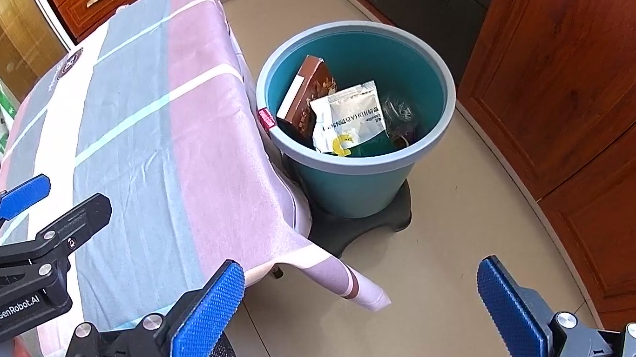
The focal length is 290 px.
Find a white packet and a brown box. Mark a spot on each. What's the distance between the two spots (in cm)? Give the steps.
White packet: pixel (348, 115), depth: about 37.3 cm
Brown box: pixel (314, 82), depth: about 35.8 cm
Gap in the image plane: about 6.2 cm
Depth gap = 37.3 - 35.8 = 1.5 cm
Total distance = sqrt(gap in the image plane^2 + depth gap^2) = sqrt(6.2^2 + 1.5^2) = 6.4 cm
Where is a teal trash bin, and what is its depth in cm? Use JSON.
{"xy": [358, 50], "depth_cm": 39.0}
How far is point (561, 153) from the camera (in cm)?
49.4
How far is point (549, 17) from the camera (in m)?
0.361
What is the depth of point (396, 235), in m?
0.669
